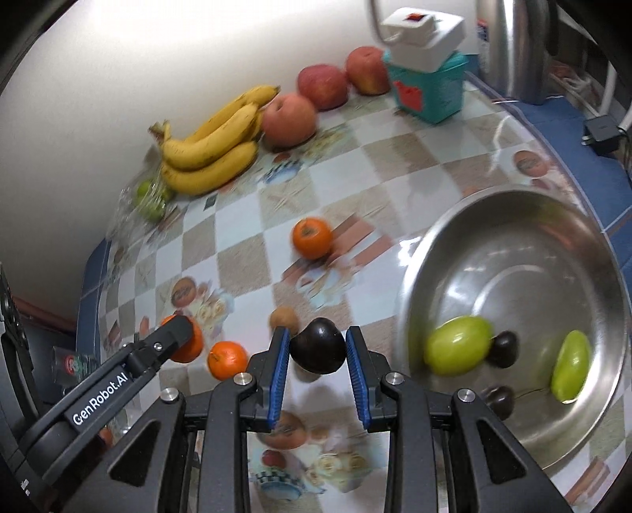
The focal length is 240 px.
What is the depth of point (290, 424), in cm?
17.8
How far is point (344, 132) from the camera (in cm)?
26.0
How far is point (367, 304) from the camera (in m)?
0.190
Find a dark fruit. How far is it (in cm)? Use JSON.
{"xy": [318, 346], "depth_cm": 11.0}
